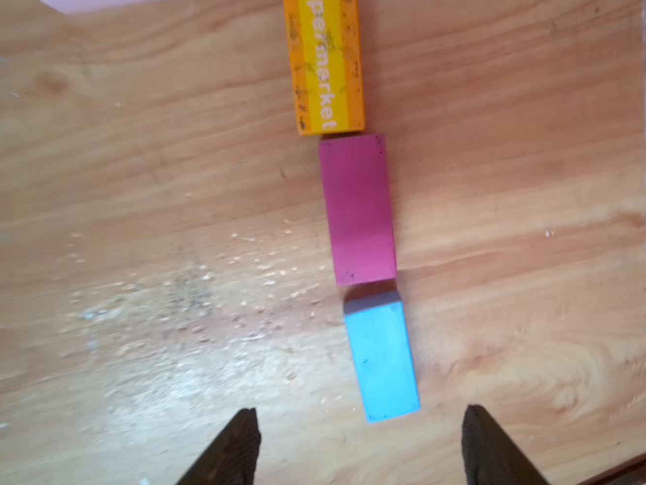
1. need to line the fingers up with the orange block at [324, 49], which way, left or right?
Left.
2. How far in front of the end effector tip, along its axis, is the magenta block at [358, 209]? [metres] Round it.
About 0.07 metres.
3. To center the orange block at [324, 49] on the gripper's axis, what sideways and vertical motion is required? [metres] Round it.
0.02 metres to the left; 0.09 metres up.
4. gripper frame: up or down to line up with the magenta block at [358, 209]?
Up.
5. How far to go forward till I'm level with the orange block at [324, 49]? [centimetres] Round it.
About 9 centimetres.
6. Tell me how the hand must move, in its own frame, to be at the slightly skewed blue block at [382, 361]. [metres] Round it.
0.01 metres to the right; 0.03 metres down; 0.06 metres forward.
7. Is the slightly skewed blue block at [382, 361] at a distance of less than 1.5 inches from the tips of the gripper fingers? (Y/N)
N.
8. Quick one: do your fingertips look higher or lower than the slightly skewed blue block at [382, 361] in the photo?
Lower.
